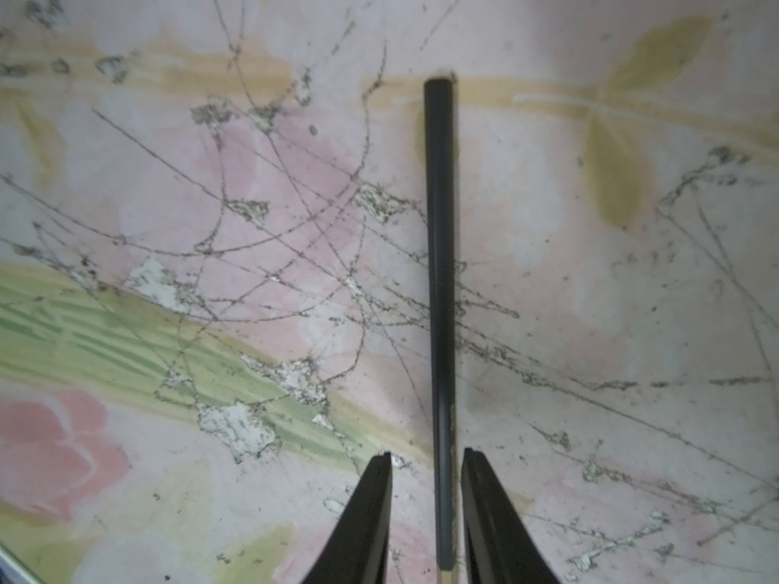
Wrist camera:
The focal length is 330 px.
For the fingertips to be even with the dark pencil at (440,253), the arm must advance 24 mm.
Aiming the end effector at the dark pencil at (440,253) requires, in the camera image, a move up.
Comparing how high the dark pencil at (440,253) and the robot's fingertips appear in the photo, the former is higher.
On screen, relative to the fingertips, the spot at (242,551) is lower.
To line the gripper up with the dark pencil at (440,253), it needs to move 4 mm to the right.
